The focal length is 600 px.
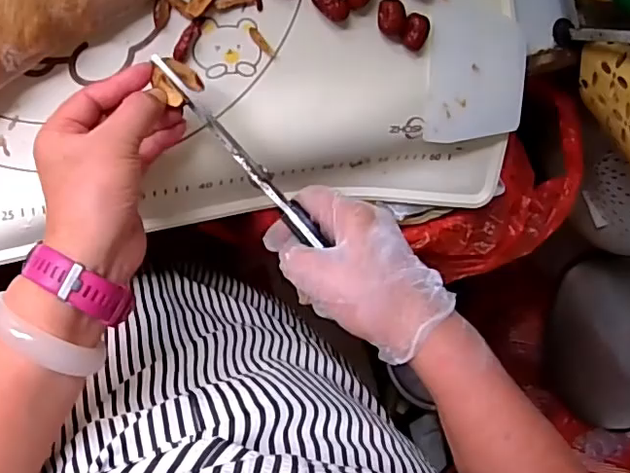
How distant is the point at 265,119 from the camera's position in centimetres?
43.1

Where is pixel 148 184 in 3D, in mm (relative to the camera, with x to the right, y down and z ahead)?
(-118, -38, 416)

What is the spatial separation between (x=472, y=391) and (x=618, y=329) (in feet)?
1.563

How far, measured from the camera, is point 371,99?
445 millimetres

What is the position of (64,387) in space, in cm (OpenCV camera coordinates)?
(-13.6, 8.4, 30.0)

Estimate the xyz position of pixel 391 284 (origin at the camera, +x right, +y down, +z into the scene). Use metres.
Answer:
(0.045, 0.027, 0.346)

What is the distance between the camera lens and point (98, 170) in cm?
30.2

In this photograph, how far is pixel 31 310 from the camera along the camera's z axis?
28.5cm

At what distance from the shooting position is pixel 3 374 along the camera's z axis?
0.271 meters

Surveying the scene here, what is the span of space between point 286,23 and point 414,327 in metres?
0.229

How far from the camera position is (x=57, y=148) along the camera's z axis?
1.027 feet

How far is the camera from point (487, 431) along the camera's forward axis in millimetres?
328

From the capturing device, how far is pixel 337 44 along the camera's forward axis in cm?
42.7

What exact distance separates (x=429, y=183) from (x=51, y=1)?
1.069 feet

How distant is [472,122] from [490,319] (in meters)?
0.585

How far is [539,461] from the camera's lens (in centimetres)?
31.9

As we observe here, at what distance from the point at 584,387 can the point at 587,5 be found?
514mm
